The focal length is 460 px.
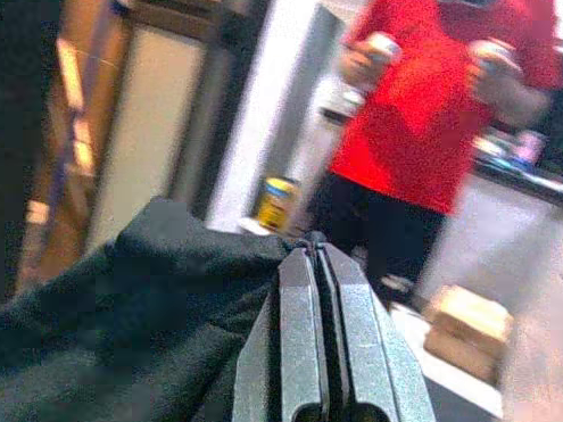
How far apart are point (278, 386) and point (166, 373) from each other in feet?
0.129

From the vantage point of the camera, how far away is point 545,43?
109.0 centimetres

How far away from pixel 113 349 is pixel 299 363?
0.057 m

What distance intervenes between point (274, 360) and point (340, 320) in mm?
14

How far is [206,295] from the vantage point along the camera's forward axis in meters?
0.105

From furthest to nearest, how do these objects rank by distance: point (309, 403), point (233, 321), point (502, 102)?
point (502, 102) → point (233, 321) → point (309, 403)

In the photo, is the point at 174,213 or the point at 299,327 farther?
the point at 174,213

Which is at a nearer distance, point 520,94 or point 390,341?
point 390,341

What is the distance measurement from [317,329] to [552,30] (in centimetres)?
126.1

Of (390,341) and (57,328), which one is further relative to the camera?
(57,328)

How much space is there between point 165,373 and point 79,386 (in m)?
0.023

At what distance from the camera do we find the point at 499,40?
1.109 meters

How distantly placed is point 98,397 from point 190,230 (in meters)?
0.043

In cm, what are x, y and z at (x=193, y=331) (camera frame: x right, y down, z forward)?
(-2.0, 2.7, 10.3)

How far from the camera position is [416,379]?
0.241ft

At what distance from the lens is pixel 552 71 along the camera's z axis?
1.099 metres

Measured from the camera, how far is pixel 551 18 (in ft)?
3.544

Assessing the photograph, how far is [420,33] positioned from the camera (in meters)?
1.174

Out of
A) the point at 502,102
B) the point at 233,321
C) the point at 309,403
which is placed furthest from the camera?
the point at 502,102

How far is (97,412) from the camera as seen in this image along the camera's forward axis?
99 mm

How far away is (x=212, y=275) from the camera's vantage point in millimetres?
105

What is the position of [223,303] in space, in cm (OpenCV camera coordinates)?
(-1.3, 2.1, 10.4)

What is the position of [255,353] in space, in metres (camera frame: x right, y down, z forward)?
(-0.004, 0.023, 0.076)
